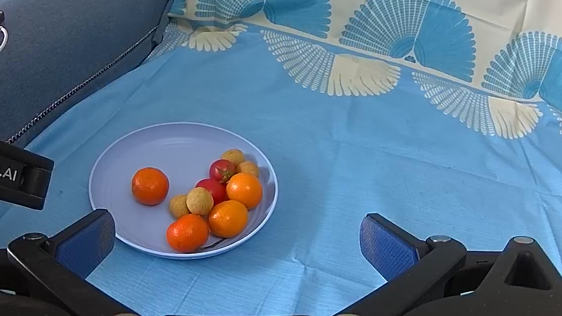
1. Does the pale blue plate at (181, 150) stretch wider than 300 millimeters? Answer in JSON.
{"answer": false}
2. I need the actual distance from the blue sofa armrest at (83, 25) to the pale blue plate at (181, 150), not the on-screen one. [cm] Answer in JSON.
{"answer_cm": 23.2}
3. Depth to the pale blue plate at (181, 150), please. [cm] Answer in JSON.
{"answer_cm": 43.9}
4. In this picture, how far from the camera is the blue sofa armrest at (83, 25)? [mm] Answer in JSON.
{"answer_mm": 487}
